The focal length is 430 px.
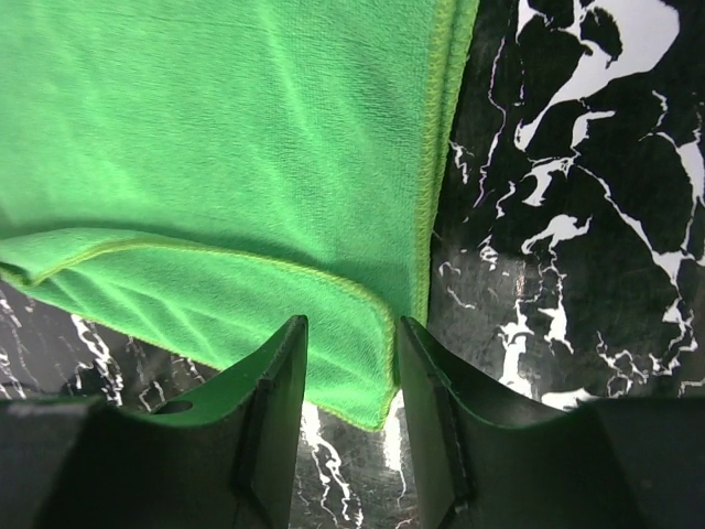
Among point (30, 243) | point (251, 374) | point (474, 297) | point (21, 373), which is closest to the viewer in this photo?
point (251, 374)

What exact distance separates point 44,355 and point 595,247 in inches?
16.06

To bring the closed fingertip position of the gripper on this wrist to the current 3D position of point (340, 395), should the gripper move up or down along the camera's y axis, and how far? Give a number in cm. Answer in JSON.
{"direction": "down", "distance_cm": 4.4}

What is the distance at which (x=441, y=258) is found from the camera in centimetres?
16.9

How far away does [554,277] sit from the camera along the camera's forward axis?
15.5 centimetres

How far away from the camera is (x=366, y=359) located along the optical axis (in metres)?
0.192

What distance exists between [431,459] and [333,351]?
112 millimetres

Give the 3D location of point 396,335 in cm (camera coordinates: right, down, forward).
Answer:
(1.6, 2.8, 18.1)

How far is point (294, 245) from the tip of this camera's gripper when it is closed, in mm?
52

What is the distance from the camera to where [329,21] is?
0.138 metres

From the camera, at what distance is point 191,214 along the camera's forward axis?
198mm

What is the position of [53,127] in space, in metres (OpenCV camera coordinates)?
(-0.147, -0.069, 0.207)

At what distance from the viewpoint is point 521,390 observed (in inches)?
7.26

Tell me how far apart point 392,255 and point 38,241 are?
0.206 meters

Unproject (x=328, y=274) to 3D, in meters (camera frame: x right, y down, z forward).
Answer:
(-0.012, 0.002, 0.180)

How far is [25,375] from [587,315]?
462 mm

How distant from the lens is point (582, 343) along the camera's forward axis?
0.534ft

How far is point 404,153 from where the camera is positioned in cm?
14.6

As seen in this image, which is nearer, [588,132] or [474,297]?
[588,132]

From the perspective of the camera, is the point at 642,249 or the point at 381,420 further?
the point at 381,420

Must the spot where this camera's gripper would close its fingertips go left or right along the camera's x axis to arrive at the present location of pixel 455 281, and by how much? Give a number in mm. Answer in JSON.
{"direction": "right", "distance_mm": 41}

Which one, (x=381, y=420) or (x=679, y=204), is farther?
(x=381, y=420)

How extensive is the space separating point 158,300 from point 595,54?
0.233m

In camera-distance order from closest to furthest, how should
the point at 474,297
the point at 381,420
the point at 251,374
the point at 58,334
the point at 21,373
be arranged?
1. the point at 251,374
2. the point at 474,297
3. the point at 381,420
4. the point at 58,334
5. the point at 21,373

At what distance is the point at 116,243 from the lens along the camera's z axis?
0.218 m

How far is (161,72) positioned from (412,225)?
0.118m

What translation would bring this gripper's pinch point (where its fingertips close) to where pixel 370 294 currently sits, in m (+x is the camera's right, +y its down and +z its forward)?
(0.007, -0.009, 0.028)
